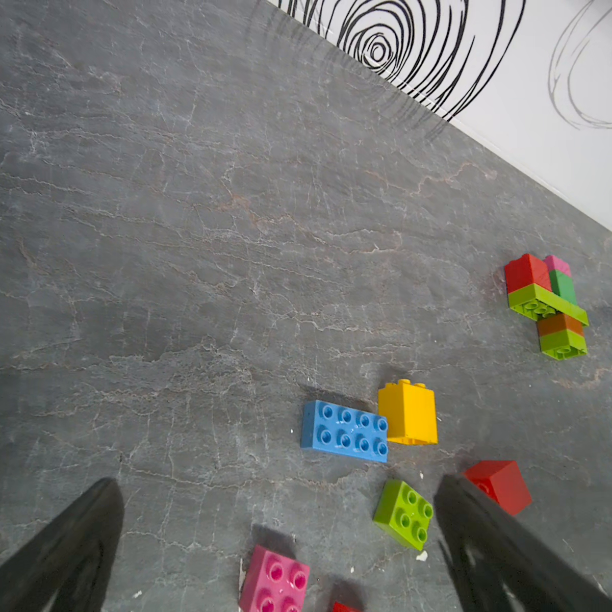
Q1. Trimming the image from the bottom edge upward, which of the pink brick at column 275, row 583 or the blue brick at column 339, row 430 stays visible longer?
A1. the blue brick

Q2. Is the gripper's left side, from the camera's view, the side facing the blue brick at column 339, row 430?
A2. no

